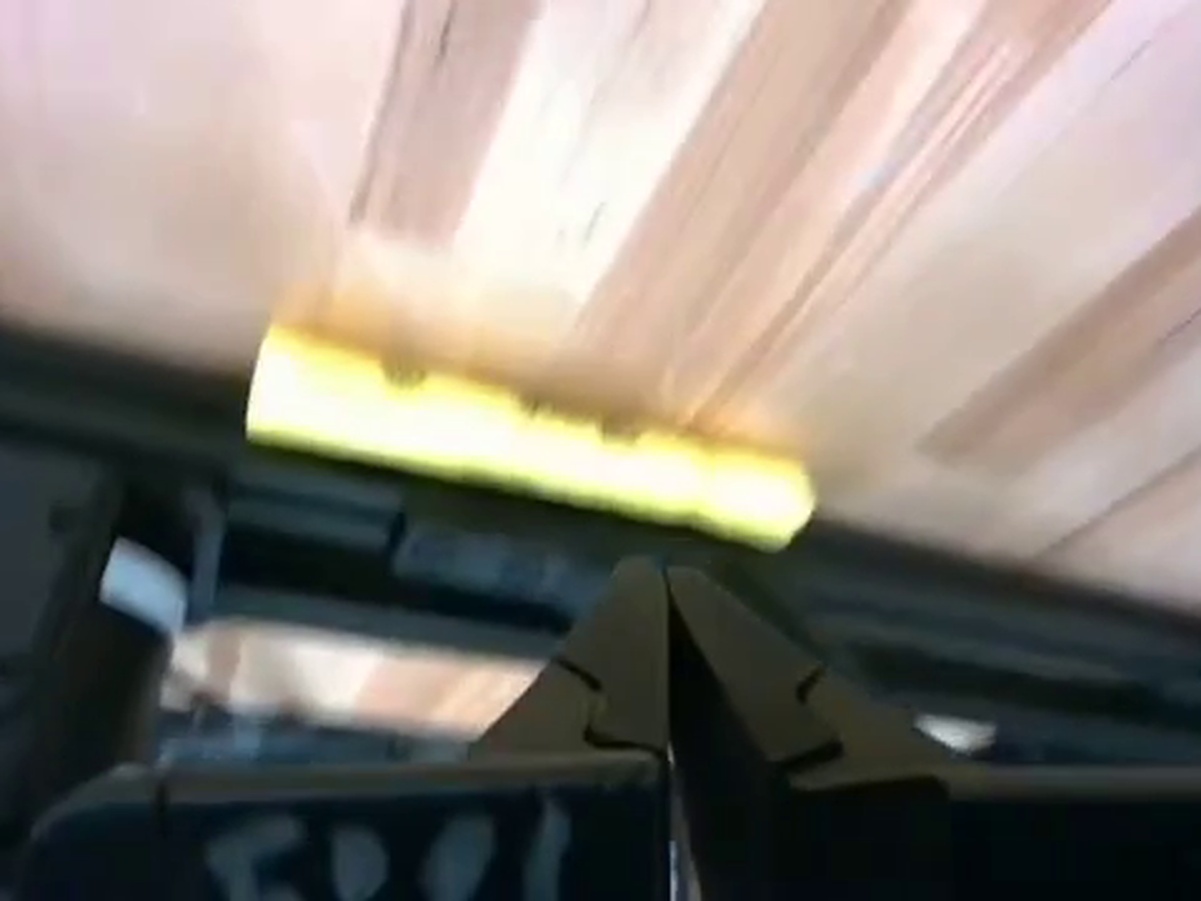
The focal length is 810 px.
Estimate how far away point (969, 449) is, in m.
0.189
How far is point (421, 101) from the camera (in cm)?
11.6
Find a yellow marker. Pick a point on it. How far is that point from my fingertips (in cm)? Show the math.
Where the fingertips would meet: pixel (672, 599), depth ≈ 11.0 cm
Yellow marker: pixel (431, 424), depth ≈ 15.6 cm
Forward = object depth - fingertip depth = 15.6 - 11.0 = 4.6 cm
Right of the fingertips ≈ -4.2 cm
Down from the fingertips ≈ -2.6 cm
Straight-line distance = sqrt(forward^2 + right^2 + down^2) = sqrt(4.6^2 + (-4.2)^2 + (-2.6)^2) = 6.7 cm
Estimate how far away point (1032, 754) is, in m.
0.305
